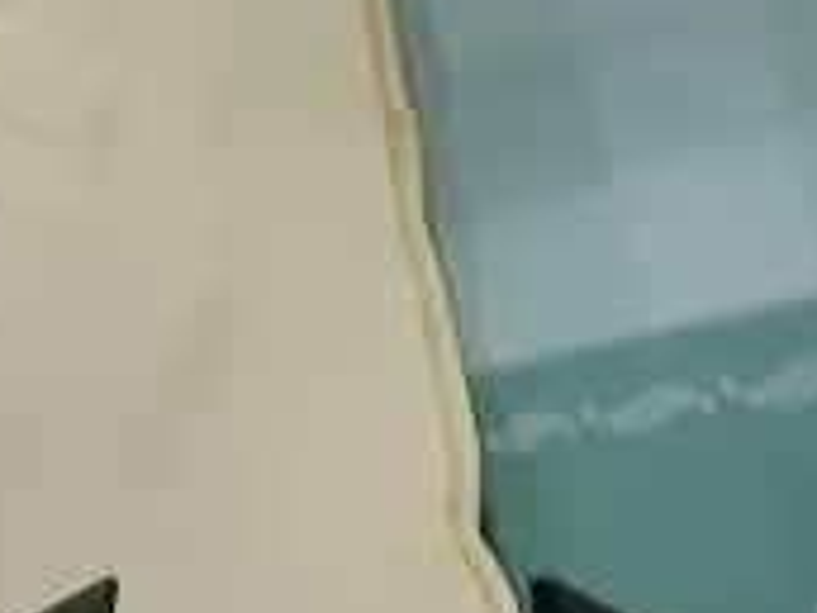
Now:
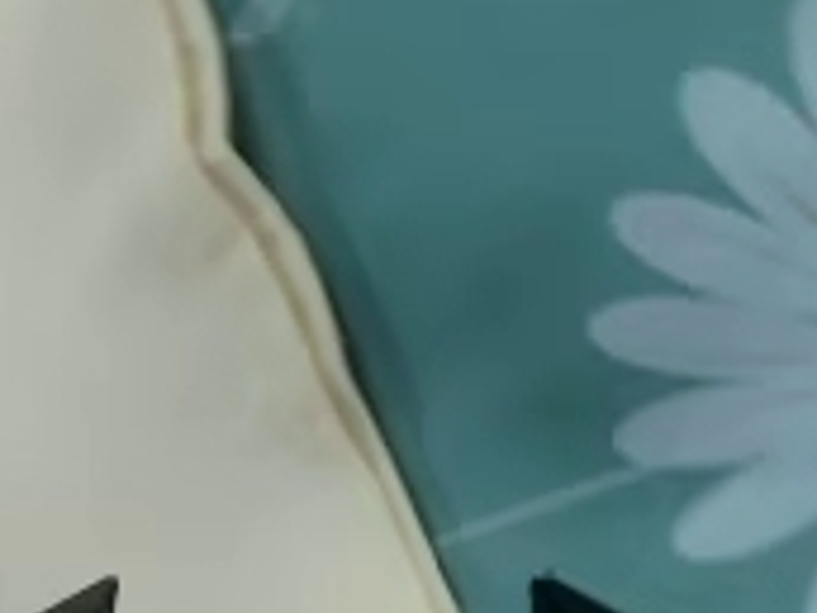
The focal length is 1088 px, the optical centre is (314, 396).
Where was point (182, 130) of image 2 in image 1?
[438, 478]
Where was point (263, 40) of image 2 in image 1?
[523, 452]
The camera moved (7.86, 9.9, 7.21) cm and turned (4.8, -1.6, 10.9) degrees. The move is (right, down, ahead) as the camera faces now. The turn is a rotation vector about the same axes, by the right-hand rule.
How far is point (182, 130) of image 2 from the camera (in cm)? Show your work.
Match in image 1: (438, 478)
Lens distortion: small
Without the rotation = (438, 478) rotated by (-4.8, 1.6, -10.9) degrees = (492, 542)
Disparity in y = 542 − 130 = 412 px
Pixels from centre = 542 − 396 = 146 px
Depth = (focal length × move down − pixels from centre × move ahead) ÷ disparity = (1088 × 9.9 − 146 × 7.21) ÷ 412 = (10771.2 − 1052.66) ÷ 412 = 9718.54 ÷ 412 = 23.6 cm
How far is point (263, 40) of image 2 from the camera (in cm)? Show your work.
Match in image 1: (523, 452)
Lens distortion: small
Without the rotation = (523, 452) rotated by (-4.8, 1.6, -10.9) degrees = (572, 500)
Disparity in y = 500 − 40 = 460 px
Pixels from centre = 500 − 396 = 104 px
Depth = (focal length × move down − pixels from centre × move ahead) ÷ disparity = (1088 × 9.9 − 104 × 7.21) ÷ 460 = (10771.2 − 749.84) ÷ 460 = 10021.36 ÷ 460 = 21.8 cm
